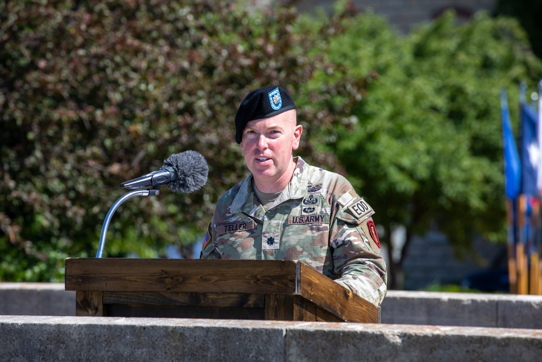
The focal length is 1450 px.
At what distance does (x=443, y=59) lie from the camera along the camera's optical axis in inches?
1571

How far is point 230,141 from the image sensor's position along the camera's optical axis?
1817 centimetres

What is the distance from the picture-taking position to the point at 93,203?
1719 cm

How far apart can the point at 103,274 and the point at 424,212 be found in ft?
114

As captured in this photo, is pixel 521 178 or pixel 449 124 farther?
pixel 449 124

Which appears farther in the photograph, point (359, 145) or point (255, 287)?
point (359, 145)

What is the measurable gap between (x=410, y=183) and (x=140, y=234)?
16.2 m

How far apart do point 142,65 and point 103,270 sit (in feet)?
39.6

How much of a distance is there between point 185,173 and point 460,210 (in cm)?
3199

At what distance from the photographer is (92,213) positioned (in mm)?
16719

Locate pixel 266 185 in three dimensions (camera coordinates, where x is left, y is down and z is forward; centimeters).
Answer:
(2, 3, 744)

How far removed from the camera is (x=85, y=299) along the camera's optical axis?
601 centimetres

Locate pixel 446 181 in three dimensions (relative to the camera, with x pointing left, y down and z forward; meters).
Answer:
(-4.28, 0.01, 35.34)

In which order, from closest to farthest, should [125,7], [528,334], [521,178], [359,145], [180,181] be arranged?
[528,334] < [180,181] < [125,7] < [521,178] < [359,145]

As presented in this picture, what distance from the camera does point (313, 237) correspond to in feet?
23.1

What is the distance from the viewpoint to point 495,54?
135 ft

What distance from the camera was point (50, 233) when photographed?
58.5ft

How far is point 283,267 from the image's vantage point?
5.29 metres

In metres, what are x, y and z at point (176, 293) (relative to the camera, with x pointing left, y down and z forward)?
(0.37, 0.44, 5.70)

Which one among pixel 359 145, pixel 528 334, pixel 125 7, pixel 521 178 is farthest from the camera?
pixel 359 145

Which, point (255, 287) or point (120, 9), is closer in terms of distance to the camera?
point (255, 287)

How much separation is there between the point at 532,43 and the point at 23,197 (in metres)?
36.8

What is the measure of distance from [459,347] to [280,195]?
254 centimetres
